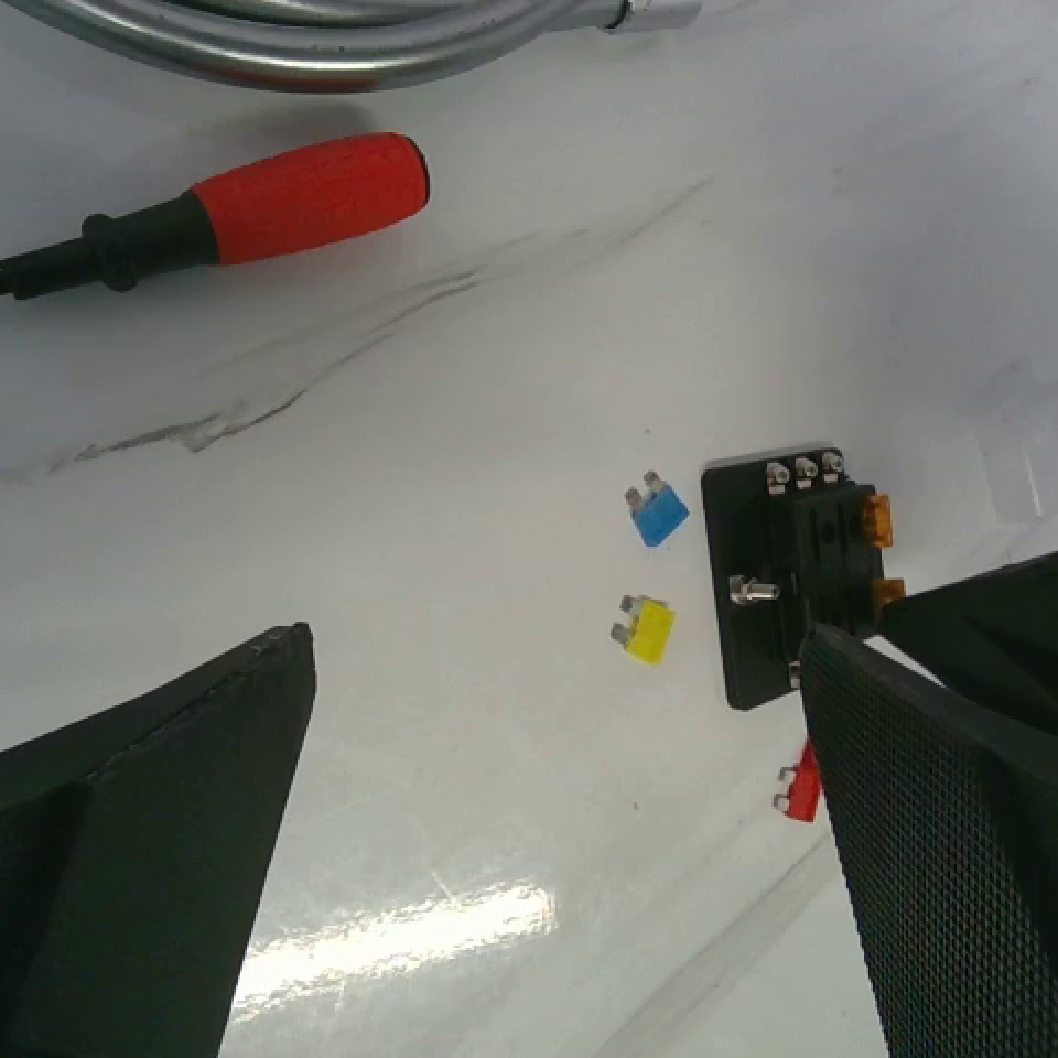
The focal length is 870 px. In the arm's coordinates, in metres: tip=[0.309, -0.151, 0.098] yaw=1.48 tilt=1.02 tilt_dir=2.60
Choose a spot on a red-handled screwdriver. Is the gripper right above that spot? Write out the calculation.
Red-handled screwdriver: at (281, 199)
Spot straight below the gripper: (333, 602)
Offset right in the picture ≈ -0.020 m
Offset up in the picture ≈ 0.094 m
Picture right, in the arm's axes = (cos(yaw), sin(yaw)) = (cos(1.48), sin(1.48)) = (0.091, 0.996)
Picture up, in the arm's axes = (-sin(yaw), cos(yaw)) = (-0.996, 0.091)
Move = offset right × picture right + offset up × picture up = -0.020 × (0.091, 0.996) + 0.094 × (-0.996, 0.091) = (-0.095, -0.011) m
Target = tip + move = (0.309, -0.151) + (-0.095, -0.011) = (0.214, -0.162) m
Length of the move = √((-0.095)² + (-0.011)²) = 0.096 m
Lined up (within 0.02 m)? 0.096 ≥ 0.02, so no
